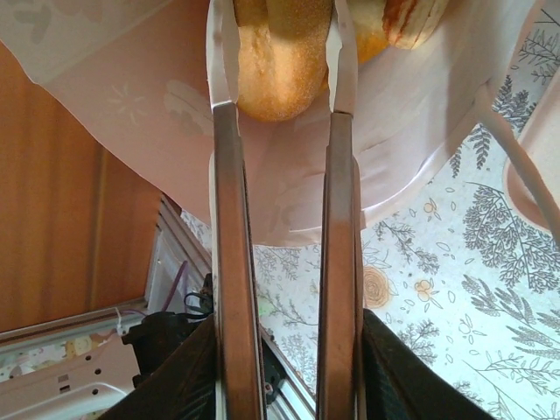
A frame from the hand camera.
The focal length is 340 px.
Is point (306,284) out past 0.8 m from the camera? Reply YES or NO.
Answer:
NO.
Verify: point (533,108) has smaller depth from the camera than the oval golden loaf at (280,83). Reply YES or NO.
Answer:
NO.
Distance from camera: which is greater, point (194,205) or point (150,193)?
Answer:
Point (150,193).
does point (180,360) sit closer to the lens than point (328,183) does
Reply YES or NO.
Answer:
YES.
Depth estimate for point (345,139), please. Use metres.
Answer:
0.095 m.
